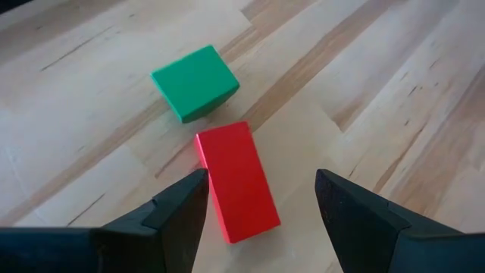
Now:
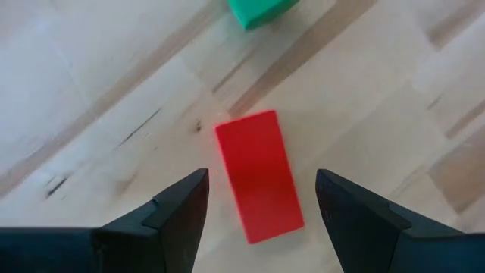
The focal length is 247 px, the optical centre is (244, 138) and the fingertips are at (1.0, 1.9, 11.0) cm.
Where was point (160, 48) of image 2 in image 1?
[107, 139]
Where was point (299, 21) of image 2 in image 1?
[232, 113]
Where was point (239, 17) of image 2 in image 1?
[178, 112]
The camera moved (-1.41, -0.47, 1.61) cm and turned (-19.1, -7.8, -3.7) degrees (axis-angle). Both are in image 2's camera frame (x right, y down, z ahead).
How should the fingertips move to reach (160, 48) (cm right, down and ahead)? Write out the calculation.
Match in image 1: (107, 139)
Lens distortion: small
With the camera's turn undone = (107, 139) rotated by (19.1, 7.8, 3.7) degrees = (145, 48)
Parallax in x = 145 - 160 = -15 px
Pixels from centre = 145 - 244 = -99 px
Depth = (focal length * move right - pixels from centre * move ahead) / parallax = (247 * (-1.41) - (-99) * 1.61) / (-15) = (-348.27 - (-159.39)) / (-15) = -188.88 / (-15) = 12.6 cm
Right of the camera = (x - centre x) * depth / focal length = (160 - 244) * 12.6 / 247 = -4.3 cm
Down from the camera = (y - centre y) * depth / focal length = (48 - 138) * 12.6 / 247 = -4.6 cm
Offset = (right, down, depth) - fingertips = (-4.3, -4.6, 12.6) - (1.0, 1.9, 11.0) = (-5.3, -6.5, 1.6) cm
Would closing now pinch that exact spot? no
